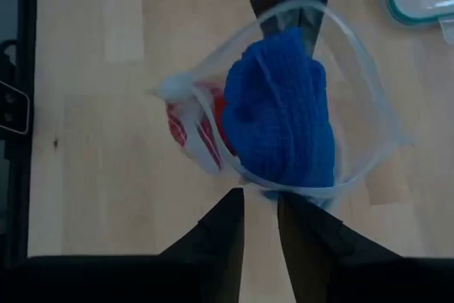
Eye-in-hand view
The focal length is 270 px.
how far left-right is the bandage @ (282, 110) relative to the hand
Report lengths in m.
right by 0.007 m
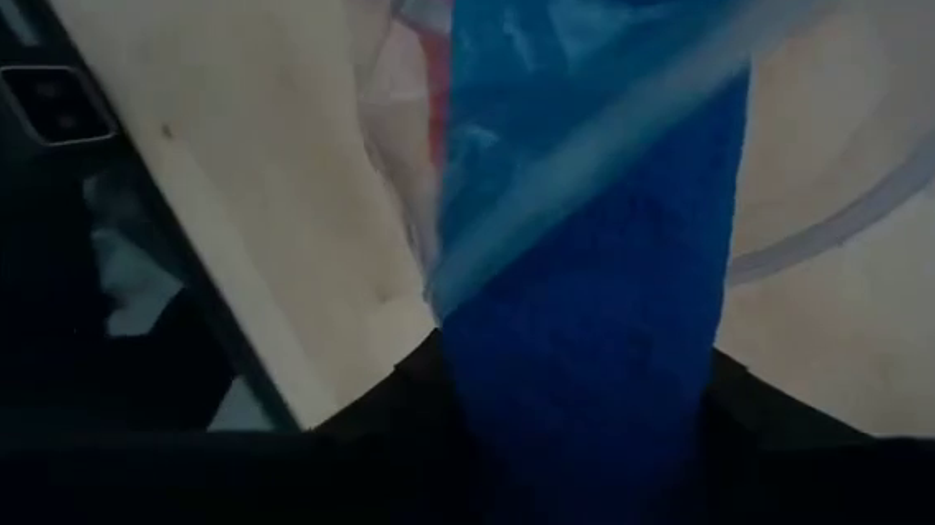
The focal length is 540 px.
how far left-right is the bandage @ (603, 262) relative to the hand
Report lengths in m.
right by 0.002 m
